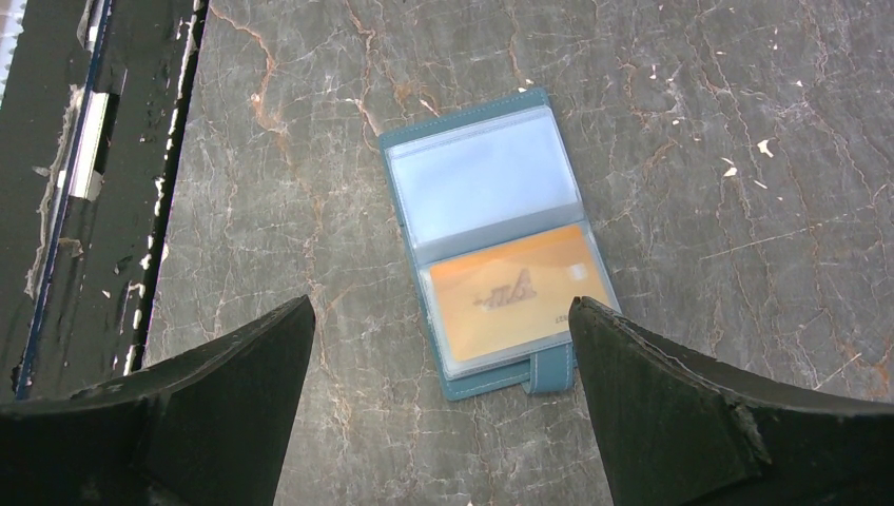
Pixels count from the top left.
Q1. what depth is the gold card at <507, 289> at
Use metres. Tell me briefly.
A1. The gold card at <507, 289> has a depth from the camera of 0.242m.

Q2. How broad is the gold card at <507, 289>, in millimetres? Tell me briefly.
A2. The estimated width of the gold card at <507, 289> is 53mm.

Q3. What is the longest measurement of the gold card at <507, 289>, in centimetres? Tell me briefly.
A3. The estimated length of the gold card at <507, 289> is 8.5cm.

